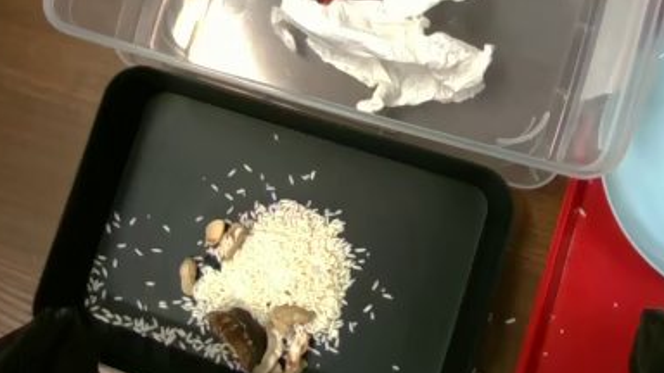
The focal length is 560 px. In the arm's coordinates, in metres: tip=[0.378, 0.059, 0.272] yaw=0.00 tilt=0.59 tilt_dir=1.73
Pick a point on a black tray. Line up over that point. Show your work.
Black tray: at (422, 204)
Where the gripper would land: (407, 245)
Error right in the image ≈ 0.010 m
Error up in the image ≈ 0.026 m
Image right, in the arm's axes = (cos(yaw), sin(yaw)) = (cos(0.00), sin(0.00)) = (1.000, 0.000)
Image up, in the arm's axes = (-sin(yaw), cos(yaw)) = (0.000, 1.000)
Move = error right · image right + error up · image up = 0.010 · (1.000, 0.000) + 0.026 · (0.000, 1.000) = (0.010, 0.026) m
New position = tip + move = (0.378, 0.059) + (0.010, 0.026) = (0.388, 0.085) m
Length of the move = √(0.010² + 0.026²) = 0.028 m
Lined up before moving (within 0.02 m)? 0.028 ≥ 0.02, so no
